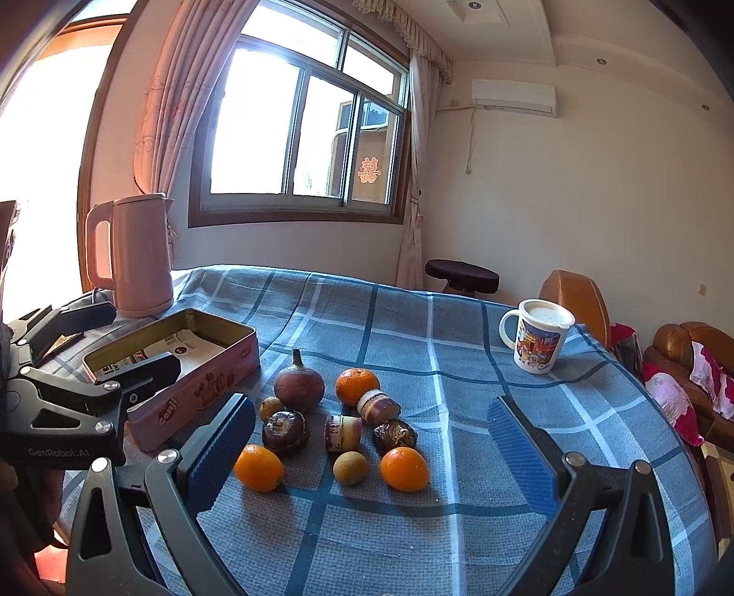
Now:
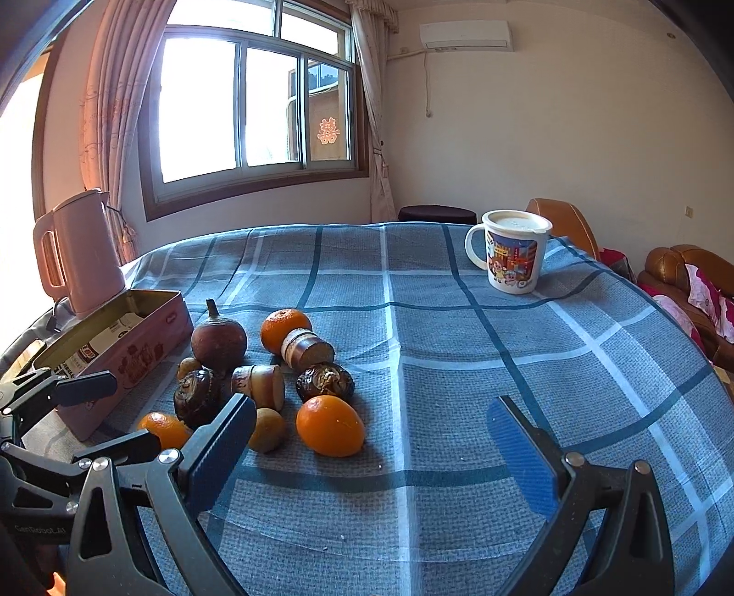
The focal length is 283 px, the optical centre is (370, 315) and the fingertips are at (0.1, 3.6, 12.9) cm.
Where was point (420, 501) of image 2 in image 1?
[465, 524]
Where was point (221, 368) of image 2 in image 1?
[301, 411]
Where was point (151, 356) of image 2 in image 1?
[223, 384]
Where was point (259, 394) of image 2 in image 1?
[349, 440]
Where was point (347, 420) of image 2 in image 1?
[421, 466]
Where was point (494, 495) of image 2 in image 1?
[510, 525]
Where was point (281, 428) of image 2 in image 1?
[366, 468]
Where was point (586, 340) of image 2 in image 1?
[586, 420]
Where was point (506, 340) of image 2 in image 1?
[525, 414]
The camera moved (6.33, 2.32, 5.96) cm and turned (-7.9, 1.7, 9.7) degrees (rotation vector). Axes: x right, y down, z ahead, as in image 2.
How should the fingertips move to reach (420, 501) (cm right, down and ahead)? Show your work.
In image 1: (465, 524)
Lens distortion: too large to triangulate
Depth ≈ 12.2 cm
Right of the camera ≈ 2.6 cm
Down from the camera ≈ 9.7 cm
Offset = (right, down, depth) − fingertips = (2.6, 9.7, 12.2) − (0.1, 3.6, 12.9) = (2.5, 6.1, -0.7) cm
Is that point where the fingertips would close? no
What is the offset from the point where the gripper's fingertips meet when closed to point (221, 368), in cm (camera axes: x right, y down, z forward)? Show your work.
In image 1: (301, 411)
Lens distortion: too large to triangulate
Depth ≈ 21.2 cm
Right of the camera ≈ -12.5 cm
Down from the camera ≈ 4.5 cm
Offset = (right, down, depth) − fingertips = (-12.5, 4.5, 21.2) − (0.1, 3.6, 12.9) = (-12.6, 0.9, 8.3) cm
Is that point where the fingertips would close? no
